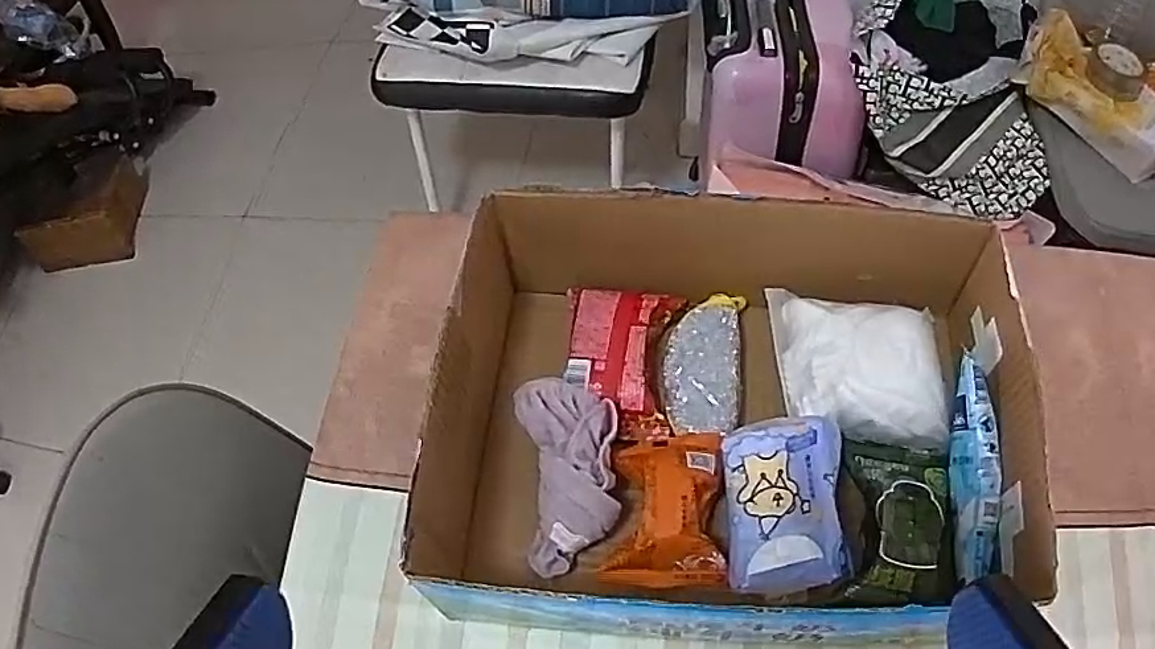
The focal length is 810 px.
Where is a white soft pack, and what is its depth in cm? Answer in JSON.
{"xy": [863, 364], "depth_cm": 48.6}
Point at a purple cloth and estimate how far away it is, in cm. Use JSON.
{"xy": [566, 475], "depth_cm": 46.9}
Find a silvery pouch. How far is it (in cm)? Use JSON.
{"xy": [702, 360], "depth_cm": 52.4}
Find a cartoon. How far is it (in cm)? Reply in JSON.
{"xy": [784, 500], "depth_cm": 45.6}
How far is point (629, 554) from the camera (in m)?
0.451
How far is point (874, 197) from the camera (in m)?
1.127
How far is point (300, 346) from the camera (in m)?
1.440
